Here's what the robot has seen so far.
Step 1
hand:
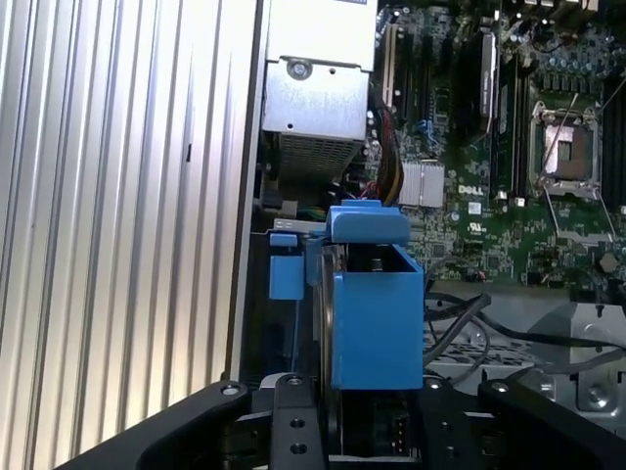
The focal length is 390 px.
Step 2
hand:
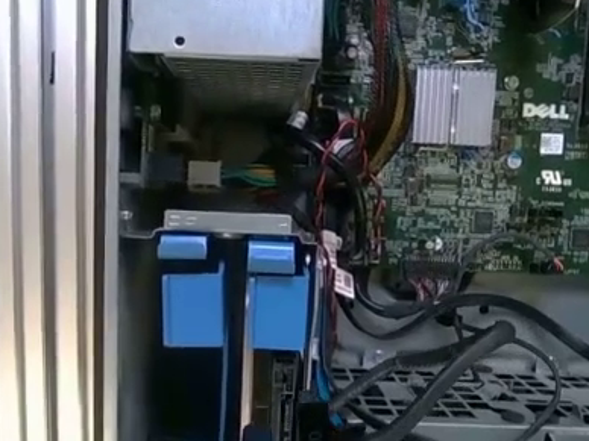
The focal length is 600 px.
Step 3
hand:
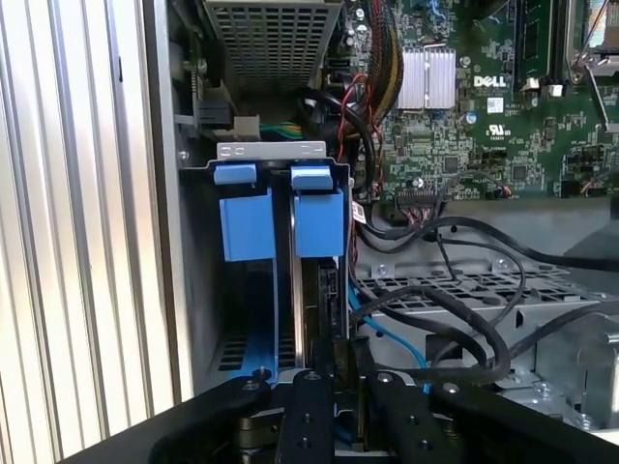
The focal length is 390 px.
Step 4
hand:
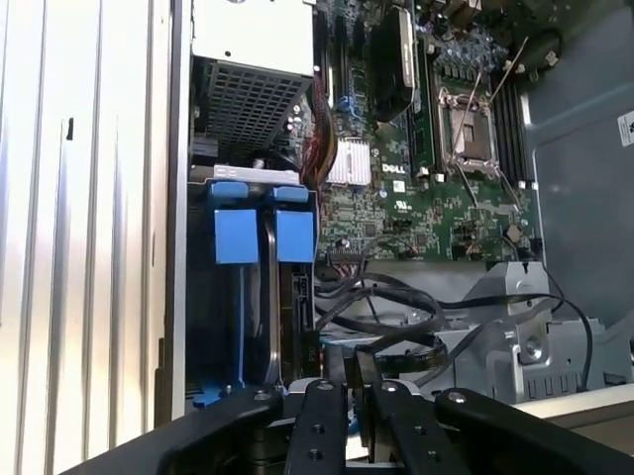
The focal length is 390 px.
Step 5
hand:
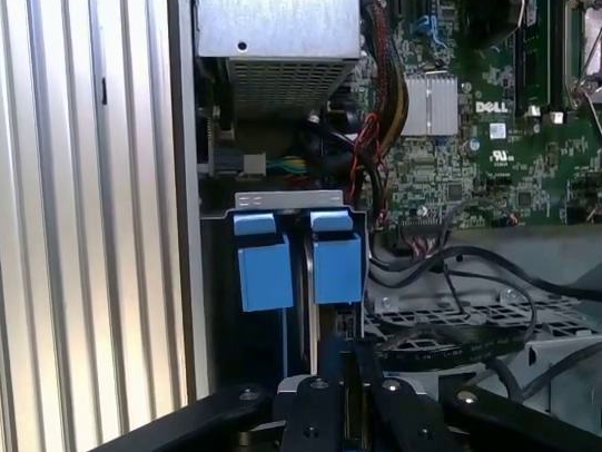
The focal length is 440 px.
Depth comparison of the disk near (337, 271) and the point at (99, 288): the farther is the point at (99, 288).
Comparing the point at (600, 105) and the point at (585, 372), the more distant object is the point at (600, 105).
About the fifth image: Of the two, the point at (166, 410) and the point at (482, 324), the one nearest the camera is the point at (482, 324).
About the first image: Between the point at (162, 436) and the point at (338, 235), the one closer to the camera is the point at (162, 436).
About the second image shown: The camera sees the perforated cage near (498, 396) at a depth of 317 mm.
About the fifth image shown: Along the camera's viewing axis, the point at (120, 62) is 321 mm out.
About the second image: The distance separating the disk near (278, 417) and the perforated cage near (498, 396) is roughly 154 mm.
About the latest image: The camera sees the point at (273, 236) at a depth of 181 mm.
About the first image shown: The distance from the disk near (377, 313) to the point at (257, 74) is 176 mm.
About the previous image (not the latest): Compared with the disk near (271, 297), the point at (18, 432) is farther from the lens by 72 mm.
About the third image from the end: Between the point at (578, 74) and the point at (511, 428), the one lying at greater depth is the point at (578, 74).
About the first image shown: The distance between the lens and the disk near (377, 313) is 102 mm.
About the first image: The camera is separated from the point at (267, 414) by 106 mm.
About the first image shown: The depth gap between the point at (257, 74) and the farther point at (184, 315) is 149 mm.
